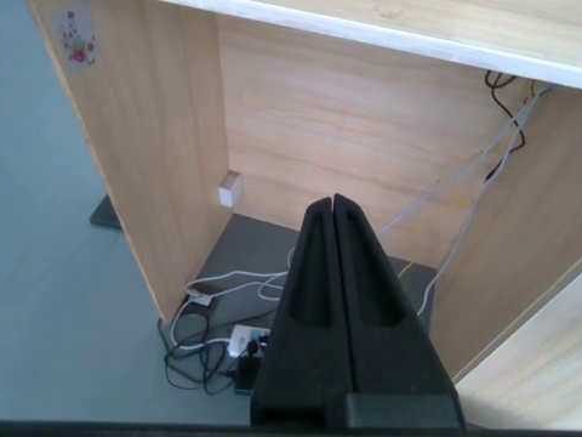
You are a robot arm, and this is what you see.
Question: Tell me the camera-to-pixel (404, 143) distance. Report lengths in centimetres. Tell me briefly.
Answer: From the viewpoint of this photo, pixel (404, 143) is 101.0 cm away.

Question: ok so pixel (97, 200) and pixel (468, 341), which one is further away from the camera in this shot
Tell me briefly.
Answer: Looking at pixel (97, 200) and pixel (468, 341), the one further back is pixel (97, 200).

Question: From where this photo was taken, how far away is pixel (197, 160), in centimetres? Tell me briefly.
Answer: From the viewpoint of this photo, pixel (197, 160) is 101.6 cm away.

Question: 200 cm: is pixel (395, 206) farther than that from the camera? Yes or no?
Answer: No.

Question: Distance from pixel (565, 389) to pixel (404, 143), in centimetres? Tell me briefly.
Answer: A straight line from pixel (404, 143) to pixel (565, 389) would be 62.2 cm long.

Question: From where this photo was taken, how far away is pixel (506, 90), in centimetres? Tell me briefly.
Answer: Along the camera's viewing axis, pixel (506, 90) is 82.3 cm out.

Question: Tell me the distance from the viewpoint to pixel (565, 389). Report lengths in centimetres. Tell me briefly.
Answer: From the viewpoint of this photo, pixel (565, 389) is 72.9 cm away.

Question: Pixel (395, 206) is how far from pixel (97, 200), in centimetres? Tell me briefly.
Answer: As the crow flies, pixel (97, 200) to pixel (395, 206) is 98.7 cm.

